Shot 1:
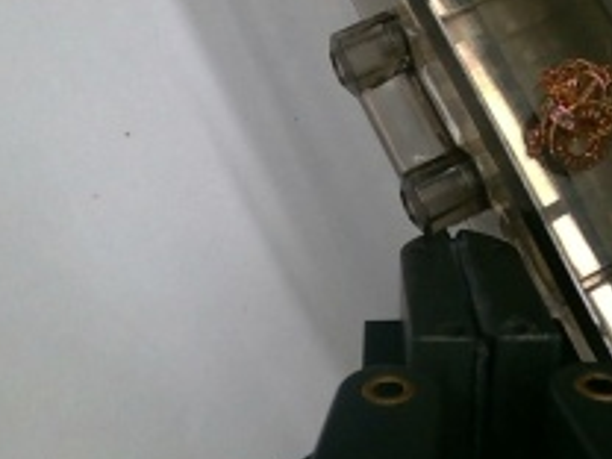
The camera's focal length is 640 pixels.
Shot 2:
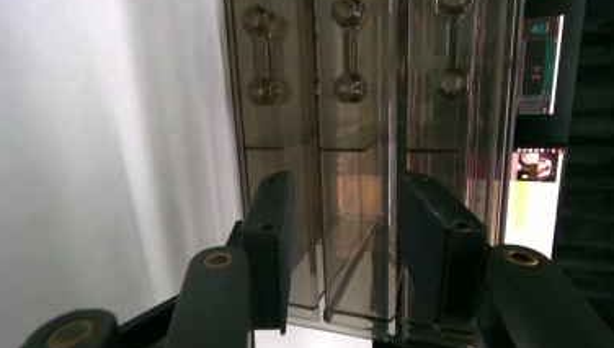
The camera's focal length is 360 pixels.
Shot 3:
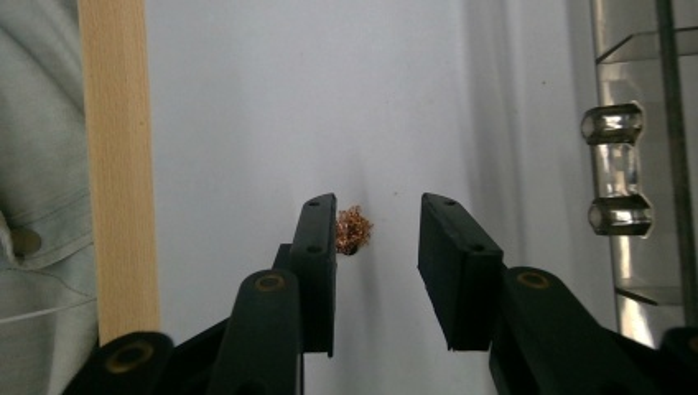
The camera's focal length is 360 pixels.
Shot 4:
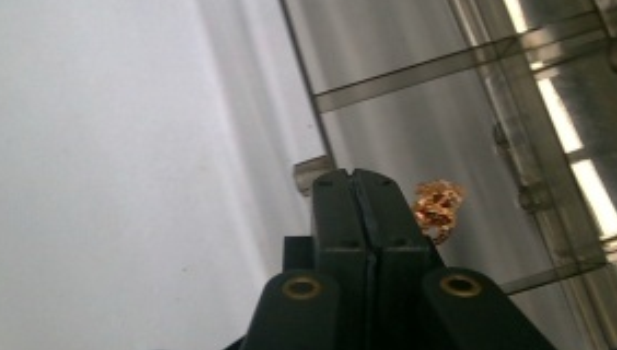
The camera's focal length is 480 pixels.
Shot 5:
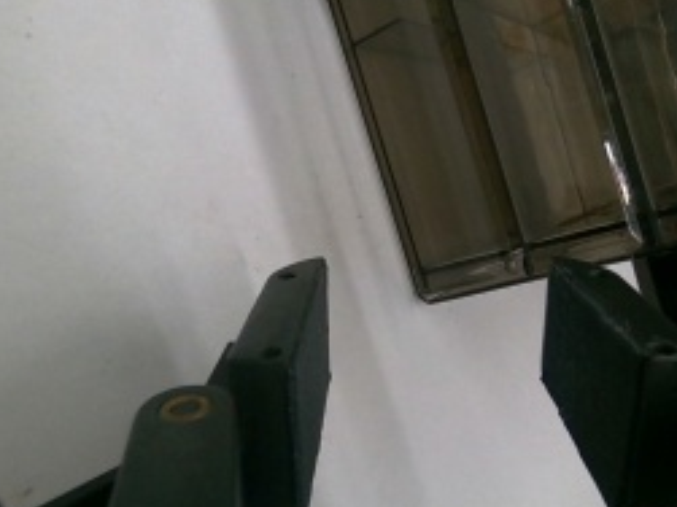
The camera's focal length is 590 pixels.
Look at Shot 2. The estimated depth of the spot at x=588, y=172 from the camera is 112 centimetres.
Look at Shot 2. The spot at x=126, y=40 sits 10 centimetres from the camera.
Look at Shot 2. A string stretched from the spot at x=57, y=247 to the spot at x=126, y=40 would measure 6 centimetres.
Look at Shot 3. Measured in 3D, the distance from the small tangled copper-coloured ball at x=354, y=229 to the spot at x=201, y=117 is 8 centimetres.
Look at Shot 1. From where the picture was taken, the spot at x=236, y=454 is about 14 centimetres away.
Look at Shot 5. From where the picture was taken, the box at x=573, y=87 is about 14 centimetres away.
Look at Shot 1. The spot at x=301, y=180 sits 15 centimetres from the camera.
